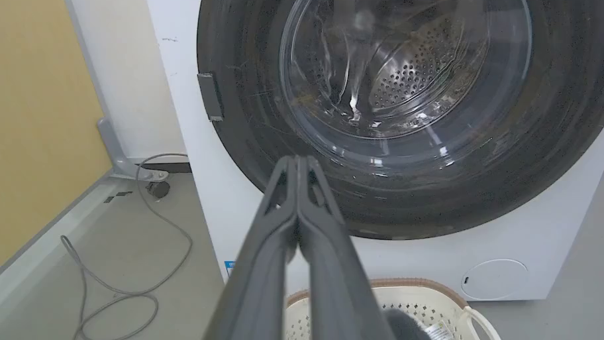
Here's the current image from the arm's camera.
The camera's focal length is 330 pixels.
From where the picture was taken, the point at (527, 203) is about 48.6 centimetres away.
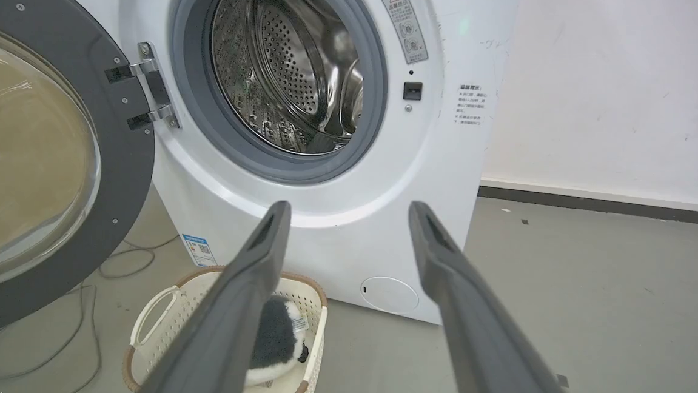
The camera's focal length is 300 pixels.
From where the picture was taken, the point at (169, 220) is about 97.2 centimetres away.
